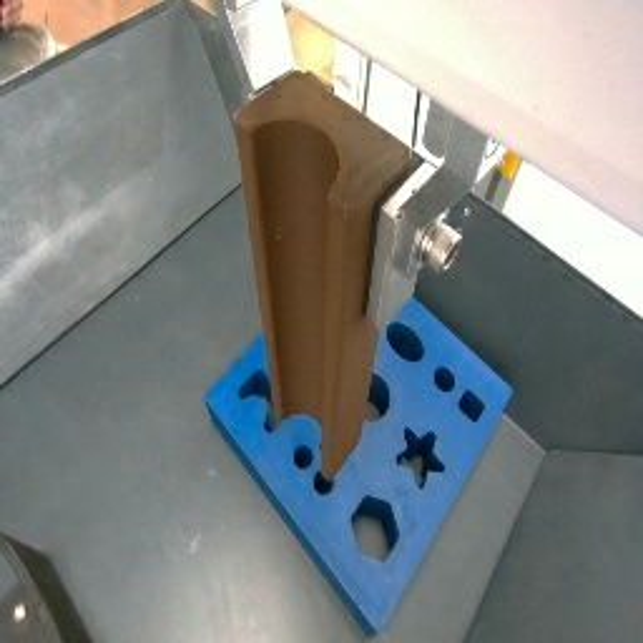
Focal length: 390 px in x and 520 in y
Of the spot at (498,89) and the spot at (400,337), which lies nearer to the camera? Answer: the spot at (498,89)
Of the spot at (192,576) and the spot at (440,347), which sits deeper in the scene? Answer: the spot at (440,347)
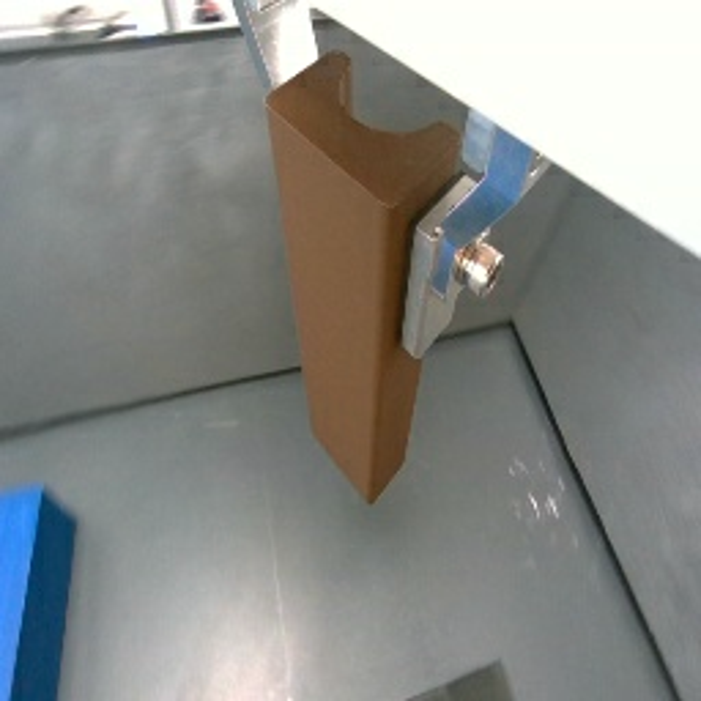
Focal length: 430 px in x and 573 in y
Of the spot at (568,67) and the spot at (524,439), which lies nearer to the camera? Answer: the spot at (568,67)
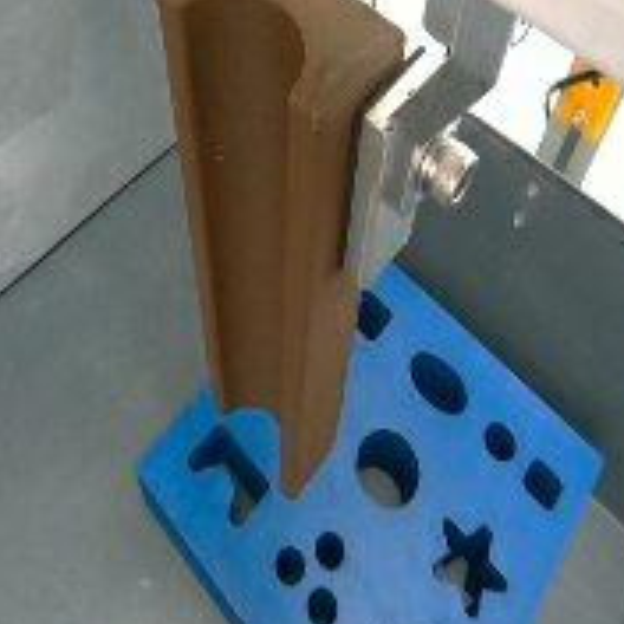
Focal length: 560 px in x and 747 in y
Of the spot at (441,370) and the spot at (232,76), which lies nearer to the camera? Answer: the spot at (232,76)
